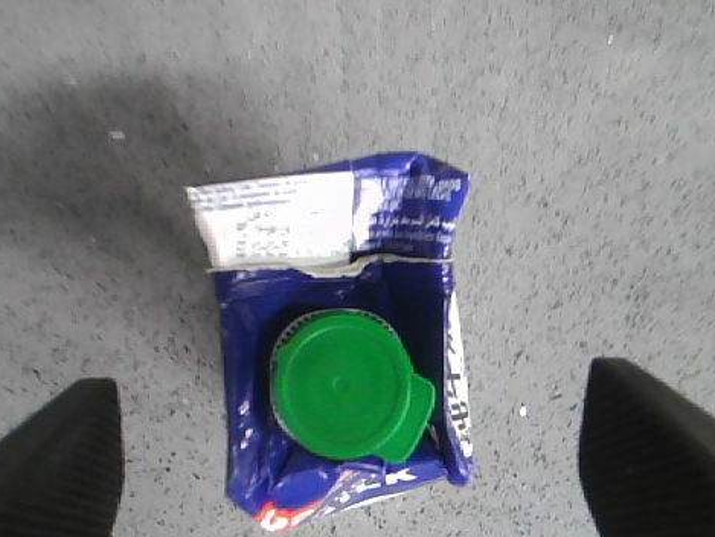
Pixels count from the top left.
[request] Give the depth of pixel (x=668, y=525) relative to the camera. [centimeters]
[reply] 8.7
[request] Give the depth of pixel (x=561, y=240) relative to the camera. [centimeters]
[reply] 38.1
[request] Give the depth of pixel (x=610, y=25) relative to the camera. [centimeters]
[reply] 40.9
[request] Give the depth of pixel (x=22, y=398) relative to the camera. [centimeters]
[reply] 37.3
